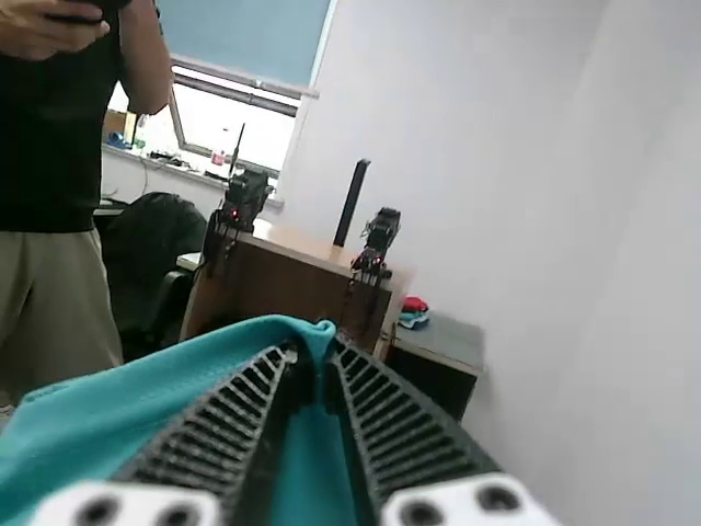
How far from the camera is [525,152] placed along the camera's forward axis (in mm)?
2040

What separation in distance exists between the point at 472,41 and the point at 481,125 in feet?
1.127

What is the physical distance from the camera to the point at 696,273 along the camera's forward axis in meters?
1.229

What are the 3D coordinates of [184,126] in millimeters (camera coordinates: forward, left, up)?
(2370, 758, 614)

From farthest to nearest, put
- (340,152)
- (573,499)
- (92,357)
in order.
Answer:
(340,152)
(573,499)
(92,357)

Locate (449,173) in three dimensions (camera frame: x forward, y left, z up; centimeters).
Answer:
(213.0, -45.1, 35.1)

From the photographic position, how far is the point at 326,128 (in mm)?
2245

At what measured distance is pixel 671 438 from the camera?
1114mm

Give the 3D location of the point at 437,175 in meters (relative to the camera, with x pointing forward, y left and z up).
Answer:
(2.144, -0.402, 0.344)

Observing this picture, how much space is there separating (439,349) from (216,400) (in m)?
1.473

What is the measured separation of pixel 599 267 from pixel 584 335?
9.22 inches

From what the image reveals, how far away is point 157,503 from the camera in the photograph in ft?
0.230

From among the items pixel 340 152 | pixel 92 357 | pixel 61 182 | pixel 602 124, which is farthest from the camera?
pixel 340 152

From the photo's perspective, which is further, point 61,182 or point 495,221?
point 495,221

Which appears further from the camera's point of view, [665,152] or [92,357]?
[665,152]

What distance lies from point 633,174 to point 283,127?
56.48 inches

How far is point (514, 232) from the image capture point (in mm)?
2070

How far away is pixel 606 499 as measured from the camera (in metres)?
1.292

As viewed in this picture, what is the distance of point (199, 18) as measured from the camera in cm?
233.2

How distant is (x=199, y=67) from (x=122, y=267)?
4.148ft

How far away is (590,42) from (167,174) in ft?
6.258

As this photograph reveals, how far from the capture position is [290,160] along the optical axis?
7.453 ft

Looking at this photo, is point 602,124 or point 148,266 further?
point 602,124
